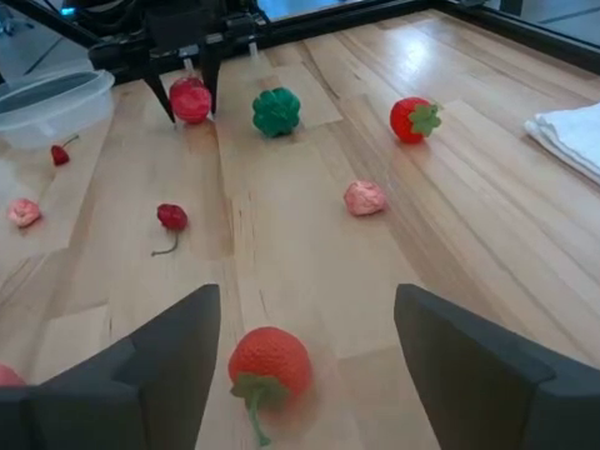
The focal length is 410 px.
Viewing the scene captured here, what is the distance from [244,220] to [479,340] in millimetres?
260

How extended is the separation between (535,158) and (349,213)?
15.4 cm

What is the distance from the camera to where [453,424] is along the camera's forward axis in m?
0.081

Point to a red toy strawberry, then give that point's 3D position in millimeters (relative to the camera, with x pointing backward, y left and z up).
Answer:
[269,363], at (-187, 15, -64)

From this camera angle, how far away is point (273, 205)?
0.330 metres

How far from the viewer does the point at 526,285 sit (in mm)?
237

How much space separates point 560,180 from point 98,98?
0.521 metres

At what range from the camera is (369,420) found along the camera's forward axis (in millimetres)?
191

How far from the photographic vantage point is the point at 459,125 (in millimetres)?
383

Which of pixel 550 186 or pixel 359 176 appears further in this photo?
pixel 359 176

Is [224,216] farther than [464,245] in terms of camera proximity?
Yes

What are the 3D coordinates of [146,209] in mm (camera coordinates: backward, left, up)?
(-352, 137, 14)

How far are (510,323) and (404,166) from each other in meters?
0.162

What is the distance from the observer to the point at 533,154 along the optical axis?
332 mm

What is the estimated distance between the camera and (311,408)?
0.652 ft

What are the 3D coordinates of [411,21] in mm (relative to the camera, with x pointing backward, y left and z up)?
(-645, -174, 318)

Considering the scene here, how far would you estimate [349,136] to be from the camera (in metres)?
0.398

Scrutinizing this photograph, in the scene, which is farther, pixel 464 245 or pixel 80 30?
pixel 80 30
